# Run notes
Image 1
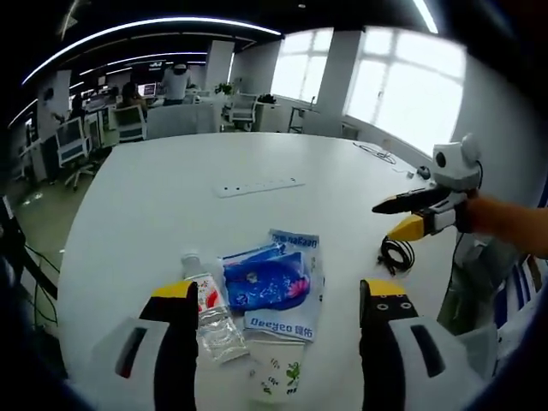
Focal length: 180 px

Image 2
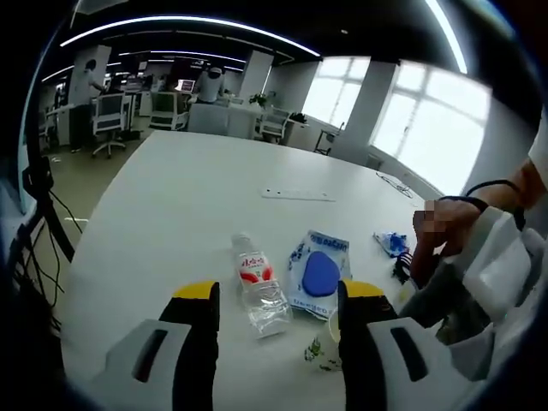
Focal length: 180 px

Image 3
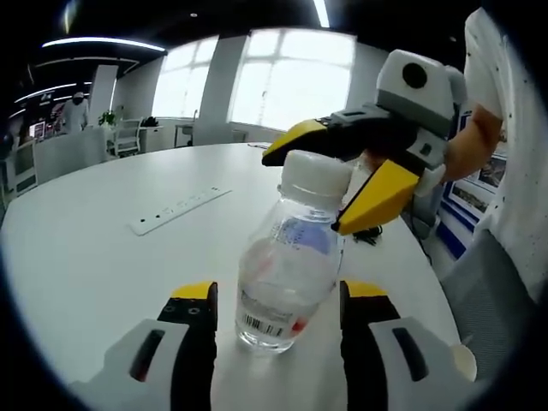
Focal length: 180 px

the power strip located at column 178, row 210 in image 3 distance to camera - 32.6 cm
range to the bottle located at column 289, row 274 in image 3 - 8.0 cm
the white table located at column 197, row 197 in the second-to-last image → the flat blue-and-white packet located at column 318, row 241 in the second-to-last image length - 30.5 cm
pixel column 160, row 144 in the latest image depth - 261.5 cm
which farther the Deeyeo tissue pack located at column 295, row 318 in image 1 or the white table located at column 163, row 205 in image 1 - the white table
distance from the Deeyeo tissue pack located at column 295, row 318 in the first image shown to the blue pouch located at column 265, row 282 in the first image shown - 7.3 cm
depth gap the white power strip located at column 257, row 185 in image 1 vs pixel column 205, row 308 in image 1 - 35.4 cm
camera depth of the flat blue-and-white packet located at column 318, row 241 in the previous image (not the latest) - 39.1 cm
